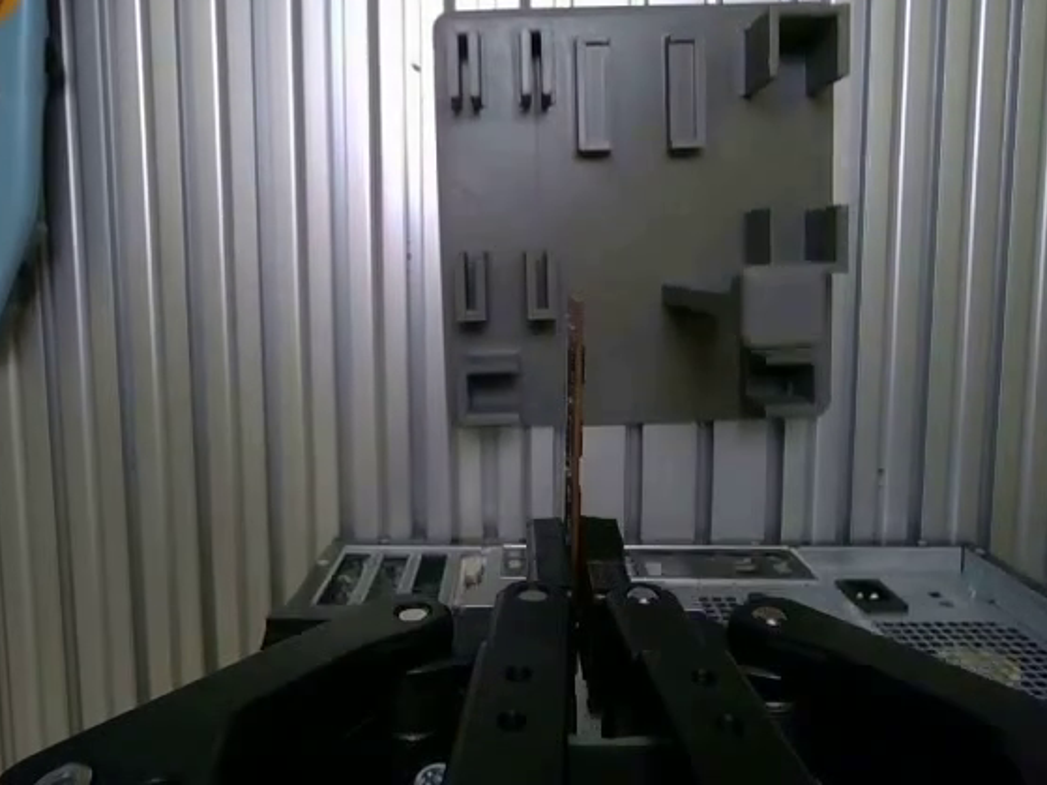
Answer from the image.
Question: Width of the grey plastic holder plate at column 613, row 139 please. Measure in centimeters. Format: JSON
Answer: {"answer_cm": 19.6}

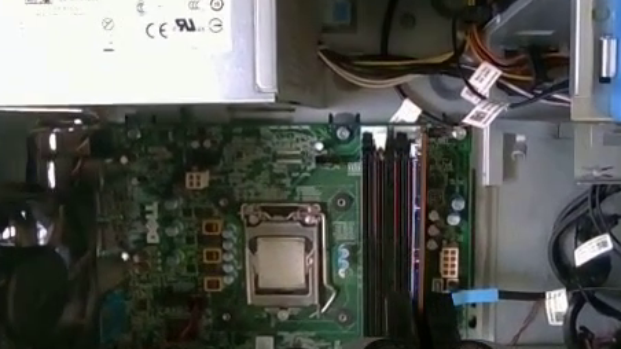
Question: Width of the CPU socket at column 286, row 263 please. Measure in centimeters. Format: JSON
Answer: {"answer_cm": 4.9}

